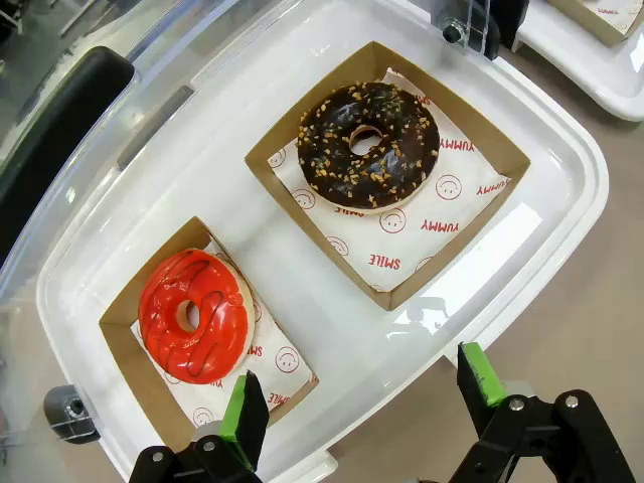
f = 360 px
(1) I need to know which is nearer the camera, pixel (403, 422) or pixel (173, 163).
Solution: Pixel (403, 422), I think.
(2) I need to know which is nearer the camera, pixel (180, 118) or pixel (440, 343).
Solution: Pixel (440, 343), I think.
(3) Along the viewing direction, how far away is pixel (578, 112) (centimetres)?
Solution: 24.4 centimeters.
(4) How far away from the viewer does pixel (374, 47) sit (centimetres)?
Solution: That's 24.1 centimeters.
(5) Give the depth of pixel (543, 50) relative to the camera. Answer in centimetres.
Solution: About 25.3 centimeters.
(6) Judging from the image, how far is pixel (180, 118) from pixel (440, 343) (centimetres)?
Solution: roughly 25.6 centimeters
